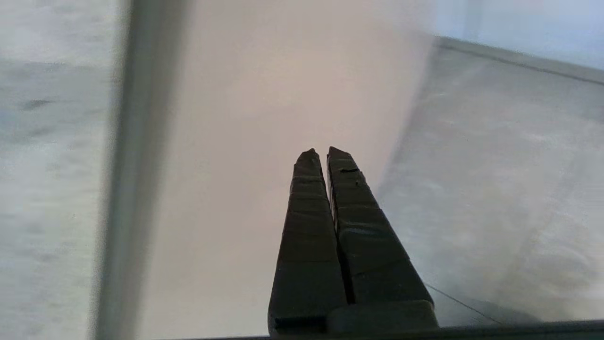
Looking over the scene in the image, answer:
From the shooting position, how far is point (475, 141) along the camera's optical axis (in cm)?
74.8

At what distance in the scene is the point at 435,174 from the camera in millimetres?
804

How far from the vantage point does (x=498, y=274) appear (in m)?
0.782

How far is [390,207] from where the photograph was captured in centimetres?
87.5

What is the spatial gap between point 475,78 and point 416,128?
0.576 ft

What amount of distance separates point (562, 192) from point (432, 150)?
0.960 feet

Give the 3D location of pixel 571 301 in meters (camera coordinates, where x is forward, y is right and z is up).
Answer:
(0.723, 0.643, -0.301)

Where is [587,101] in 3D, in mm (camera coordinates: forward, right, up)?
(638, 603, 155)

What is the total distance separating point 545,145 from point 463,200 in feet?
0.702

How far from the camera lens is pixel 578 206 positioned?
679 millimetres

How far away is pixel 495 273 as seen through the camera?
2.576ft

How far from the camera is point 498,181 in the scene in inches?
29.22

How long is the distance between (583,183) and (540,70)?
10.52 inches

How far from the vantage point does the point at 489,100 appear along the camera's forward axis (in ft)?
2.357

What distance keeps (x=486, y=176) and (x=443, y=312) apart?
15.91 inches

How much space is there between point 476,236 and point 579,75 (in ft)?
1.378

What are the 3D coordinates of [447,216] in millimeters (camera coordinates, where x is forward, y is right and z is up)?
(810, 389, -108)

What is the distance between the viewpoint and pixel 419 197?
2.734ft
